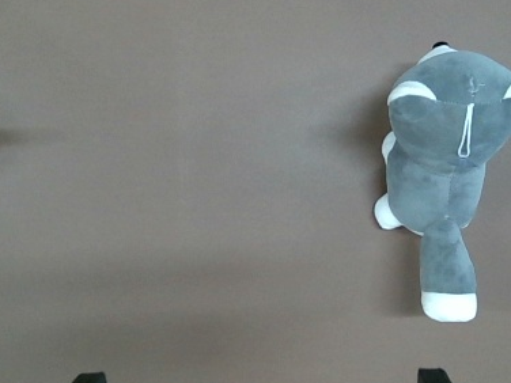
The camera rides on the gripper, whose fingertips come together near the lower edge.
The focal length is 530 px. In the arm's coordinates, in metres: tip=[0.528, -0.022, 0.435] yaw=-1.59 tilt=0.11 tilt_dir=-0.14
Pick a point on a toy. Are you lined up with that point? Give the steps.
Toy: pixel (460, 103)
Where the gripper would land: (280, 238)
Gap right in the picture ~ 0.158 m
Gap up in the picture ~ 0.130 m
Picture right, in the arm's axes = (cos(yaw), sin(yaw)) = (cos(-1.59), sin(-1.59)) = (-0.019, -1.000)
Picture up, in the arm's axes = (-sin(yaw), cos(yaw)) = (1.000, -0.019)
Move = gap right * picture right + gap up * picture up = 0.158 * (-0.019, -1.000) + 0.130 * (1.000, -0.019) = (0.127, -0.160) m
Goal = tip + move = (0.528, -0.022) + (0.127, -0.160) = (0.655, -0.182) m
Distance to move = sqrt(0.127**2 + (-0.160)**2) = 0.204 m
Lined up (within 0.02 m)? 0.204 >= 0.02, so no
